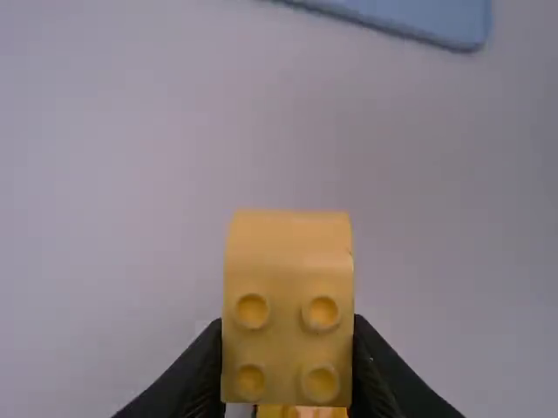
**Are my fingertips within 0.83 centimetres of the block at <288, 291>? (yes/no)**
no

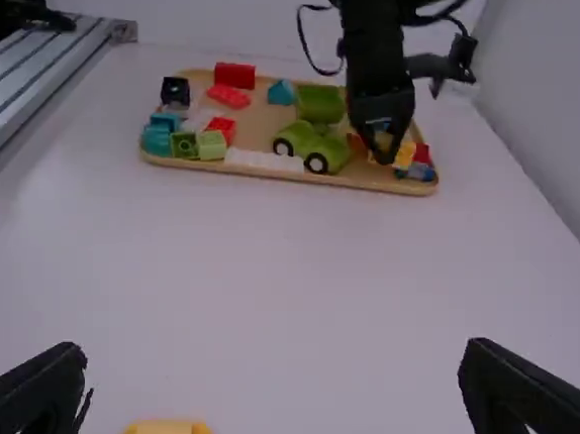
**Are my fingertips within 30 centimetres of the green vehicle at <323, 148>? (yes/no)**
no

